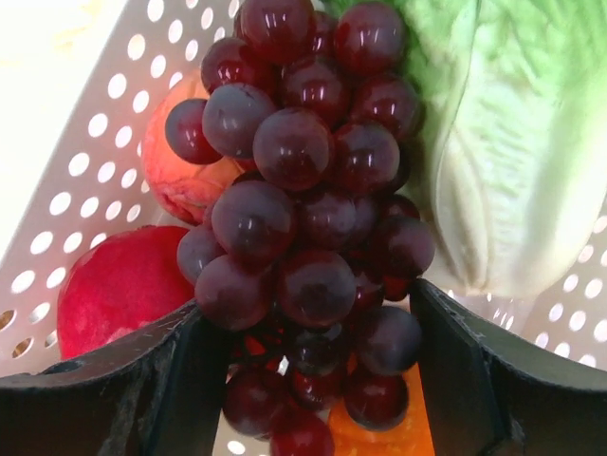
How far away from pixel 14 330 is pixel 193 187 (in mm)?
79

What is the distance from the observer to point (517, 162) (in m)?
0.12

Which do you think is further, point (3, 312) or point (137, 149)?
point (137, 149)

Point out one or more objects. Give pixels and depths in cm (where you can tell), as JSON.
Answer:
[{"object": "orange", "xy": [378, 438]}, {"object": "lettuce", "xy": [511, 142], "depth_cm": 11.7}, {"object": "red apple", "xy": [118, 290], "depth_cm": 14.5}, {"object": "white basket", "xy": [75, 161], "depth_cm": 14.3}]

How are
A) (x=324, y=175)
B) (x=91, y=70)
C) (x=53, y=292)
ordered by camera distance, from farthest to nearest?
(x=53, y=292)
(x=91, y=70)
(x=324, y=175)

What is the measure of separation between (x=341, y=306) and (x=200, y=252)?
44 mm

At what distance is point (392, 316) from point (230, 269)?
47 mm

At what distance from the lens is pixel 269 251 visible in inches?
4.16

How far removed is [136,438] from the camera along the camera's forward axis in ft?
0.24

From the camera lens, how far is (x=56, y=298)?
16.1cm

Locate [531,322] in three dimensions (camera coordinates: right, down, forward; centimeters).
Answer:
(11.3, 4.7, 19.4)

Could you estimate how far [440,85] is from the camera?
0.382ft

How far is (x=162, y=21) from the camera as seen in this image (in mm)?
152

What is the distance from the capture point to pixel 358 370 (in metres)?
0.12

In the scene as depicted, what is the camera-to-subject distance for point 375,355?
0.11 m

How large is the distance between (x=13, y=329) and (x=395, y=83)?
0.15 metres

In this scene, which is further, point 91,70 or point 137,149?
point 137,149

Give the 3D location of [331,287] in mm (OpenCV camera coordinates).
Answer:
(7, 15, 105)
